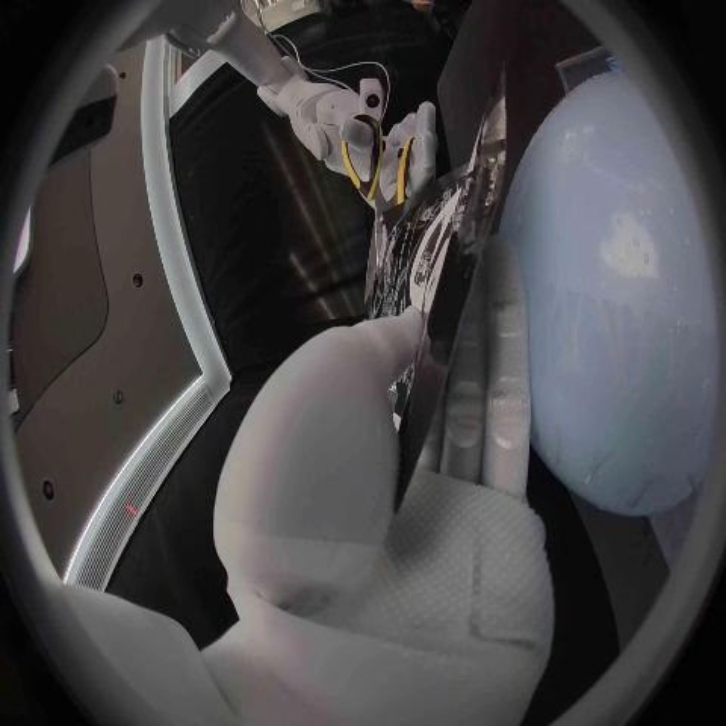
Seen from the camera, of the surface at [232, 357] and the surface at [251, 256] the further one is the surface at [232, 357].
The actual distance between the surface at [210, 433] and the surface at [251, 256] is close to 35 inches.
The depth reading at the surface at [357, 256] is 42 inches.
